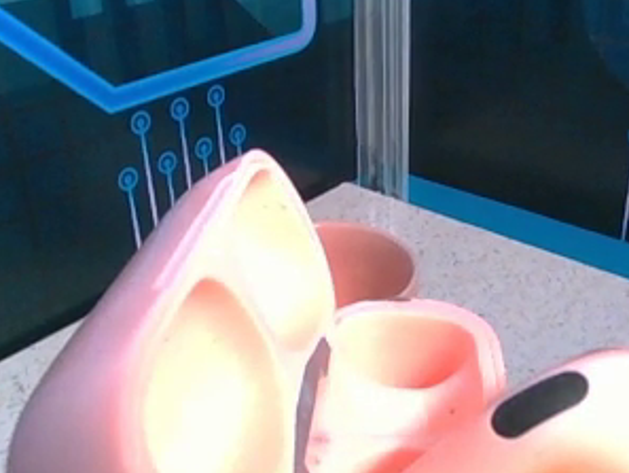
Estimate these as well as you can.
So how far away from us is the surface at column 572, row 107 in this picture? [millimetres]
679 millimetres.
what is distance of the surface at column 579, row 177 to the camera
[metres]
0.702 metres.
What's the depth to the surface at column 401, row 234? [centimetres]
71.1 centimetres.
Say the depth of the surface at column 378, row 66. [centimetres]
77.1 centimetres.
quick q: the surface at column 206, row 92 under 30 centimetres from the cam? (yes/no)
No.
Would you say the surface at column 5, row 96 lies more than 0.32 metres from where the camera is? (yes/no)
Yes.
